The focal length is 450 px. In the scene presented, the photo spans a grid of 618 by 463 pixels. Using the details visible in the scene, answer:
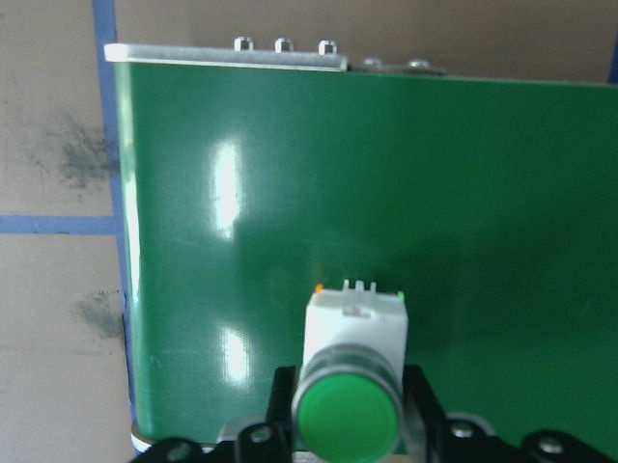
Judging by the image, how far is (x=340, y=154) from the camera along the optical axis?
155 millimetres

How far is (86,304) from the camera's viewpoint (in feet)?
0.821

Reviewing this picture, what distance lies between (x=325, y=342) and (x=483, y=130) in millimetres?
89

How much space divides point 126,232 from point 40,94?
10.9 cm

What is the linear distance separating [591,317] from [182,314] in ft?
0.509

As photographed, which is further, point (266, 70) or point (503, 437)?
point (503, 437)

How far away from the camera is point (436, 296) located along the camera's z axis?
16.7 cm

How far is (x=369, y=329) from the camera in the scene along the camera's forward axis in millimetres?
126

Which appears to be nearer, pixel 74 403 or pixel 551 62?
pixel 551 62

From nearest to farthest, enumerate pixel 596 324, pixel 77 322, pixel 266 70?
1. pixel 266 70
2. pixel 596 324
3. pixel 77 322

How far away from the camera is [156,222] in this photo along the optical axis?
162 millimetres

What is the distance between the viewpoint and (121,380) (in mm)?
263

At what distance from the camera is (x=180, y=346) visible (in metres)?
0.174

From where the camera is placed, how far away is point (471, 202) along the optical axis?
158mm

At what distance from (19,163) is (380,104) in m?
0.192

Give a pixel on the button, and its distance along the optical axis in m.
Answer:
[349, 387], 0.108 m

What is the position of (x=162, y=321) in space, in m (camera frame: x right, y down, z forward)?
(-0.058, 0.036, 0.172)

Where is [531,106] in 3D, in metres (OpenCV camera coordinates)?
(0.073, -0.041, 0.150)
